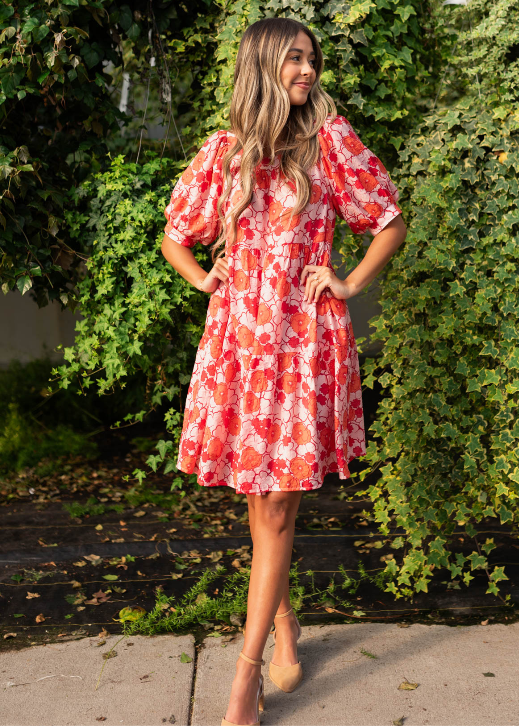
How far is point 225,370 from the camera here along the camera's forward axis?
206 cm

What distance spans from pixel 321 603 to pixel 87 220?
196cm

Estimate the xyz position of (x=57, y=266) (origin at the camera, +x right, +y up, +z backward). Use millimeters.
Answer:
(-922, 440, -3076)

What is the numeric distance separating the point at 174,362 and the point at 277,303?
4.50 feet

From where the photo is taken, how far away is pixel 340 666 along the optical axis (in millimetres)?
2350

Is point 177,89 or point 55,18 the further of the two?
point 177,89

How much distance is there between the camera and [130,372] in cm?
318

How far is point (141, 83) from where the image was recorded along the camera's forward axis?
348 centimetres

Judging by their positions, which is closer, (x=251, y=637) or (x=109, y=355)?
(x=251, y=637)

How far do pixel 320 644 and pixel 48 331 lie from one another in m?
3.88

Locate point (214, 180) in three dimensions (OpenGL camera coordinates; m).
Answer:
(-0.14, 0.57, -2.09)

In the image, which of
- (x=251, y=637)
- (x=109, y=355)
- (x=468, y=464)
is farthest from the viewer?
(x=109, y=355)

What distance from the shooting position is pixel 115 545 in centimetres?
328

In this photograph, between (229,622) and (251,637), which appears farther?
(229,622)

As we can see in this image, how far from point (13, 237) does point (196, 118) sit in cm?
106

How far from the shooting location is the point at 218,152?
6.81 ft

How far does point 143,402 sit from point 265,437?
253cm

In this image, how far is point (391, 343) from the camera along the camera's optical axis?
8.75 feet

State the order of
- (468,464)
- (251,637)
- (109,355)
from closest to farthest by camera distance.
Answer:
(251,637)
(468,464)
(109,355)

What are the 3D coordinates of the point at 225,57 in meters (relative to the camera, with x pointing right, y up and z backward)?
(-0.15, 1.31, -2.89)

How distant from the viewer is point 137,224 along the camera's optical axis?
2947 millimetres

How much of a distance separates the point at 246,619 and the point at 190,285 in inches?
56.2

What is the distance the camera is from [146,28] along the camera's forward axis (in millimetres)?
3211
